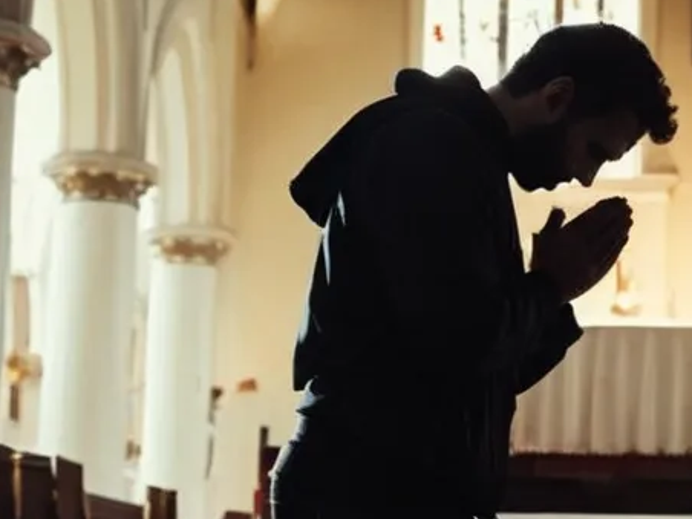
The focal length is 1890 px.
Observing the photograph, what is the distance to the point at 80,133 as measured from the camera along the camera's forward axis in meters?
16.1

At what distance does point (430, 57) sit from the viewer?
2225cm

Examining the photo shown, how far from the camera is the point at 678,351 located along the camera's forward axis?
17.6m

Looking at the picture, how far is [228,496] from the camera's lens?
21.3m

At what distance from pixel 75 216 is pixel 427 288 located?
45.7ft

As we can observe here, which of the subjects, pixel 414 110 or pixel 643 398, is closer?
pixel 414 110

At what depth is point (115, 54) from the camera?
52.6ft

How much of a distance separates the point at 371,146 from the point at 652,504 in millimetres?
14387

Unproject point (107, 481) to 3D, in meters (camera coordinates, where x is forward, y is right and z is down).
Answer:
(15.85, -1.93, 1.82)

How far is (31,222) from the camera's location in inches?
999

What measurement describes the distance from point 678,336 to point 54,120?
933 centimetres

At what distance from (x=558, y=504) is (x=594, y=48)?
46.9 feet

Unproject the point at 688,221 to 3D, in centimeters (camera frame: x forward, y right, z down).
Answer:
(2114, 386, -44)

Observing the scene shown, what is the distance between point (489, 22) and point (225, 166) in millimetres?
3663

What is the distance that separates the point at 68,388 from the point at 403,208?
1346 cm

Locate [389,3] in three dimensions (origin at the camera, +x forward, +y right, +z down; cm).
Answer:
(2209, 51, -297)

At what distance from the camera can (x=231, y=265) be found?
21.8 m

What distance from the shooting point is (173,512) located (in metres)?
14.0

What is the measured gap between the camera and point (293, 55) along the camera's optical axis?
2215 cm
